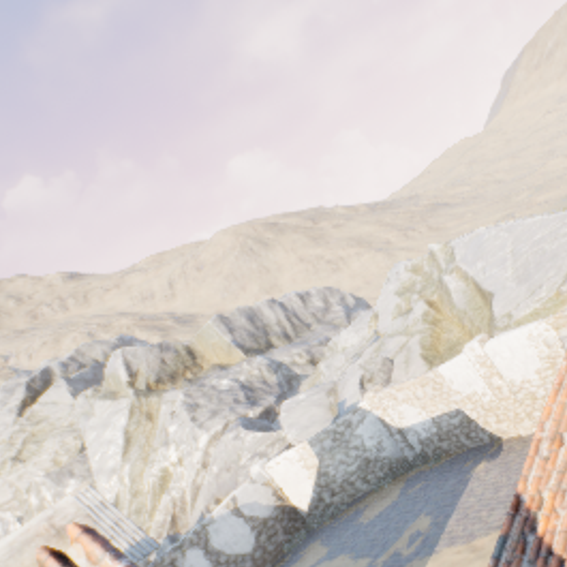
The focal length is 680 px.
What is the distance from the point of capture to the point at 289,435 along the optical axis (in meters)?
29.0

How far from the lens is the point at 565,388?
647 cm

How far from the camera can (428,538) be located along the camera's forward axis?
1682 centimetres

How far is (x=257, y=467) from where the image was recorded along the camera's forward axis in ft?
88.3

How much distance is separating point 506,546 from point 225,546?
67.9 feet

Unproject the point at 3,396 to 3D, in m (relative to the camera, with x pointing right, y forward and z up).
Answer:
(-22.06, 62.08, -9.92)

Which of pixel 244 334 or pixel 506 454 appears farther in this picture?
pixel 244 334

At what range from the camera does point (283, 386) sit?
41.6 metres

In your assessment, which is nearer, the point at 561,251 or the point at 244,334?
the point at 561,251

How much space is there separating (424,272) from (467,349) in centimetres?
1489

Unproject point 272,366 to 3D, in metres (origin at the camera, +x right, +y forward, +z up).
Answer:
(-0.41, 43.38, -5.34)

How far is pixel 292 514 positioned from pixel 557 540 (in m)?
22.8

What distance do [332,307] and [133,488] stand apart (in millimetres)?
20293

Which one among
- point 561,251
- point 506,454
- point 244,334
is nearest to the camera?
point 506,454

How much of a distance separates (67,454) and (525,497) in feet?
160

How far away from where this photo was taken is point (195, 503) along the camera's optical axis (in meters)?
34.8

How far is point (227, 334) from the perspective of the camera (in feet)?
158

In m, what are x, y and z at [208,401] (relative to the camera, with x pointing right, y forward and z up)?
(-3.86, 39.34, -6.72)

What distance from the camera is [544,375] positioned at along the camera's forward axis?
57.3 ft

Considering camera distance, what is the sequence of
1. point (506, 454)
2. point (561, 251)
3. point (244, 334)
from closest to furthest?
point (506, 454), point (561, 251), point (244, 334)

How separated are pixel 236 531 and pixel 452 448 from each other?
28.5ft

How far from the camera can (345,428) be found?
83.7 ft
